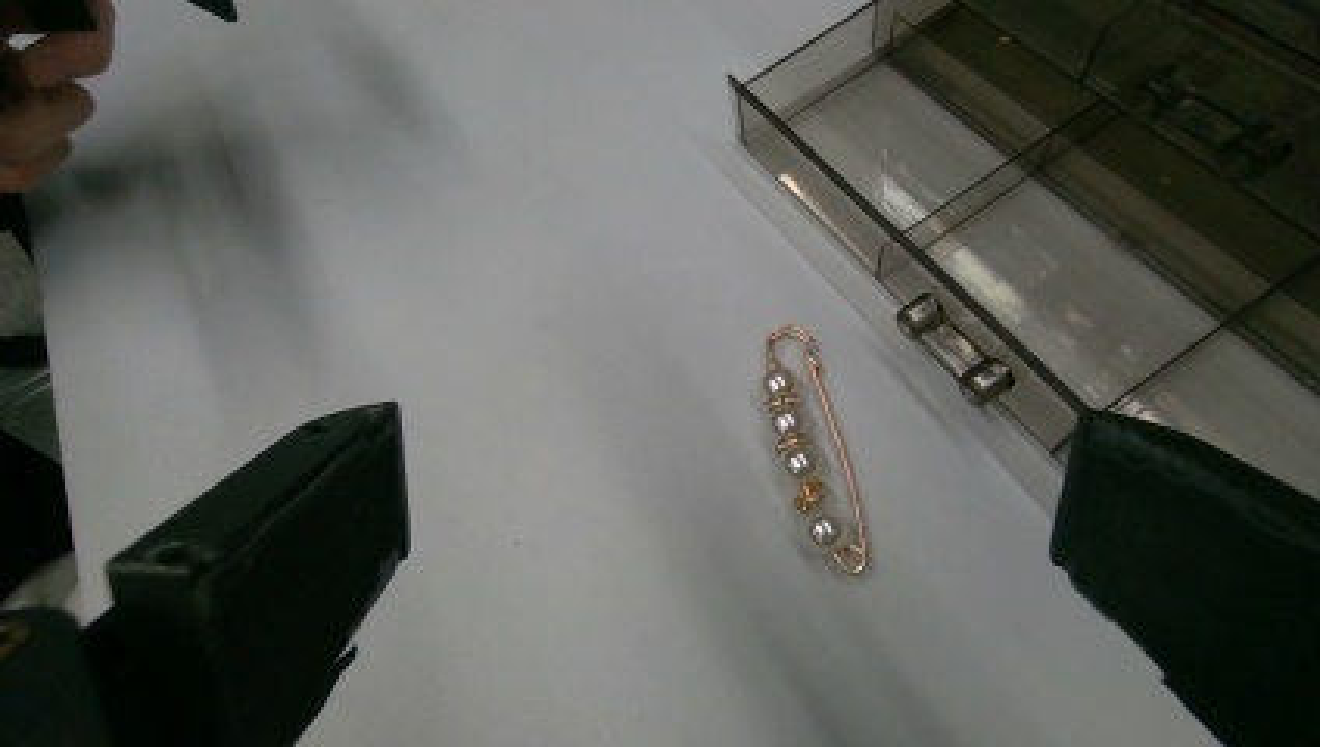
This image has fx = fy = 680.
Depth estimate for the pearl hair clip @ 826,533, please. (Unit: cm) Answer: 17.7 cm.
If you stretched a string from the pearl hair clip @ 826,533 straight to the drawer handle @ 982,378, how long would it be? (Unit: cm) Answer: 5.8 cm.
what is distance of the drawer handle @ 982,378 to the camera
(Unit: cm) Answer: 17.7 cm.
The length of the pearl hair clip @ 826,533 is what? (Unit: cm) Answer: 7.5 cm.
